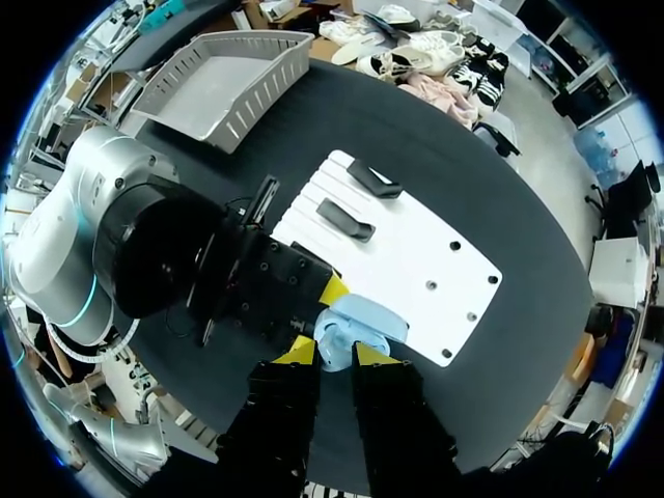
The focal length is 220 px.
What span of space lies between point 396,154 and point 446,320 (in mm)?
234

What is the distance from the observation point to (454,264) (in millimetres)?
255

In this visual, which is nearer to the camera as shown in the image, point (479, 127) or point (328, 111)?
point (328, 111)

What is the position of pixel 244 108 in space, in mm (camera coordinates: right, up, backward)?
(-127, 209, -228)

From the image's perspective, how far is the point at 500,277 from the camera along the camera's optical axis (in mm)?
252

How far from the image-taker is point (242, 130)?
26.2cm

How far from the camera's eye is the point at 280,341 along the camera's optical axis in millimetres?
133

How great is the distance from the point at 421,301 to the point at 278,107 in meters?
0.36

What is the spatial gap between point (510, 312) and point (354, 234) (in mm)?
278

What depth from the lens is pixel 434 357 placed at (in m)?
0.26

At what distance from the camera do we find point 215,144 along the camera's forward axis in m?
0.23

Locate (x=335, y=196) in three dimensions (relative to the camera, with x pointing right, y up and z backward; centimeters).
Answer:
(-0.1, 7.9, -26.3)

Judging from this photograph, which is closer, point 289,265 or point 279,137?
point 289,265

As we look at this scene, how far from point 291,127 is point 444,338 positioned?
1.213 ft

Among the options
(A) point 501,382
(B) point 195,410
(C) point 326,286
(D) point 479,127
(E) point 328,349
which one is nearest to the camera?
(E) point 328,349

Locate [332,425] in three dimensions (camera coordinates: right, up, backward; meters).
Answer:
(-0.006, -0.256, -0.268)

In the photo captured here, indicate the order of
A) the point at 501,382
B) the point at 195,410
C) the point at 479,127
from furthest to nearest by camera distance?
the point at 479,127, the point at 195,410, the point at 501,382

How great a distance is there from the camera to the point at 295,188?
0.894ft

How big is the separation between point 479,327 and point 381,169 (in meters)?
0.26

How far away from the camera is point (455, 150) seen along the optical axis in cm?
26.5

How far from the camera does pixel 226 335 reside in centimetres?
27.5

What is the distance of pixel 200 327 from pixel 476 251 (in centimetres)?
32.0

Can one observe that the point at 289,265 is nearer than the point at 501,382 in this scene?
Yes
